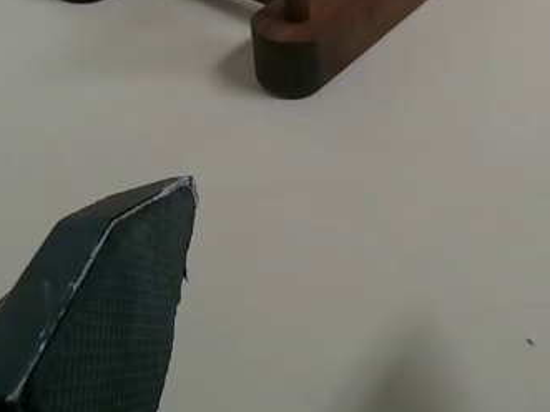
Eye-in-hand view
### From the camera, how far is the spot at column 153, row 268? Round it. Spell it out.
nine centimetres

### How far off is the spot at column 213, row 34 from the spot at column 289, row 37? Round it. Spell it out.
four centimetres

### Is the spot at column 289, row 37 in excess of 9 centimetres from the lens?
yes

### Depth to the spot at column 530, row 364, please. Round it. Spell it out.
fourteen centimetres

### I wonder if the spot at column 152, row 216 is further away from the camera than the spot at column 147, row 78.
no

